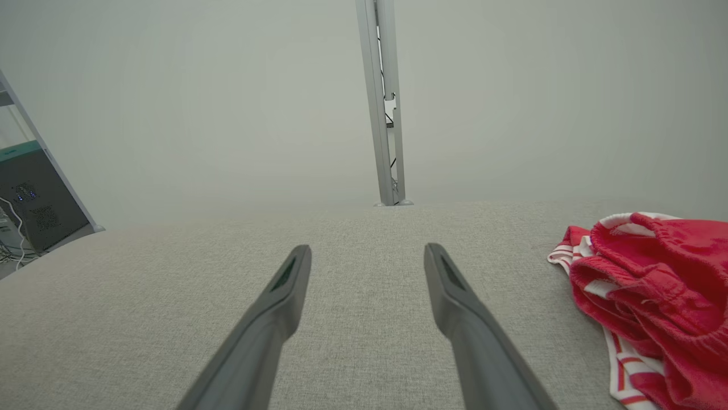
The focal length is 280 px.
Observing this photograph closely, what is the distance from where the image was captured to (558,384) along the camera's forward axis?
170 millimetres

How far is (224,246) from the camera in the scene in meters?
0.39

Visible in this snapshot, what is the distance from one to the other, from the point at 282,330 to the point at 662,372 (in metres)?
0.23

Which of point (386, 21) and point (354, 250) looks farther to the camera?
point (386, 21)

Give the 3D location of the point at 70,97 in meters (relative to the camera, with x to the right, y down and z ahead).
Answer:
(-0.729, -0.263, 0.664)

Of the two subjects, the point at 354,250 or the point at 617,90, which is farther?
the point at 617,90

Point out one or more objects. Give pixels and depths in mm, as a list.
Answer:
- garment (654, 296): 148 mm

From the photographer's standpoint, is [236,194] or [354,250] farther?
[236,194]

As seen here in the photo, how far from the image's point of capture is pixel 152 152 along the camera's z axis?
2.379ft

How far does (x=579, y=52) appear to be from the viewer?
1.664 feet

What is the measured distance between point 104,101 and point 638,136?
121.3cm

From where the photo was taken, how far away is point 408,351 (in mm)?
202

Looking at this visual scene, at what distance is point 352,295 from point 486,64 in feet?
1.74

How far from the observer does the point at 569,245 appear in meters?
0.27

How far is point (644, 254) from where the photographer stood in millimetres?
182

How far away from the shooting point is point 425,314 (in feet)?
0.75

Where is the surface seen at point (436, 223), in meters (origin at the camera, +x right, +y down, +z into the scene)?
(0.097, 0.027, 0.362)

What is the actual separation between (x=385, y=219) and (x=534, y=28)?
0.47 metres
